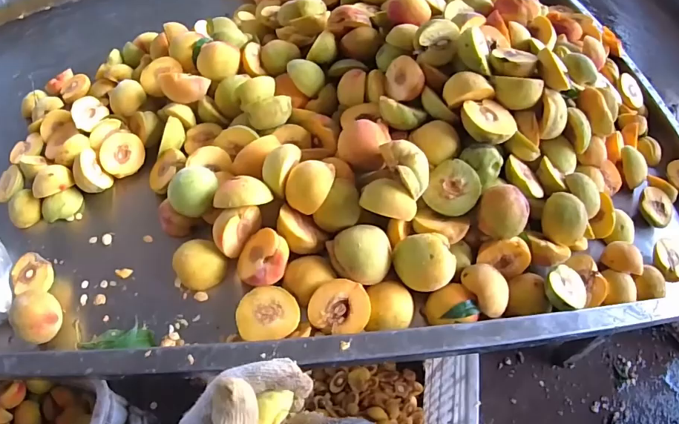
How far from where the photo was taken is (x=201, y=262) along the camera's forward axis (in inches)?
18.64

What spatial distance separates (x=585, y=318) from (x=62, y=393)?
76.2cm

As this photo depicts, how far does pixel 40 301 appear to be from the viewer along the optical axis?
0.404 metres

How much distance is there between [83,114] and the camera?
576mm

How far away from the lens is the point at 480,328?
1.353 feet

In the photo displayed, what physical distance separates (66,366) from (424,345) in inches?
13.55

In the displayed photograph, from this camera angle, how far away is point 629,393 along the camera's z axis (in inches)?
33.10

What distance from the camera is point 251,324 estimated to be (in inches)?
17.20

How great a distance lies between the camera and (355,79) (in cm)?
58.2

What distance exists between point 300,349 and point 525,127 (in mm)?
385

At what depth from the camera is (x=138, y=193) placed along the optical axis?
0.567 m

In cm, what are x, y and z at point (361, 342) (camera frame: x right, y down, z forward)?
(2.2, 11.8, 40.3)

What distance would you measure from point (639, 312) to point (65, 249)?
0.712m

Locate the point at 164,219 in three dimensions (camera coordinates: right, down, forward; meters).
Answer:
(-0.207, 0.006, 0.518)

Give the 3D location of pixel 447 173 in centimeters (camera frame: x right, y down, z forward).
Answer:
(12.1, -4.6, 50.4)

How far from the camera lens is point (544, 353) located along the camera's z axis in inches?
35.22

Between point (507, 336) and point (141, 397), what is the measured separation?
612mm
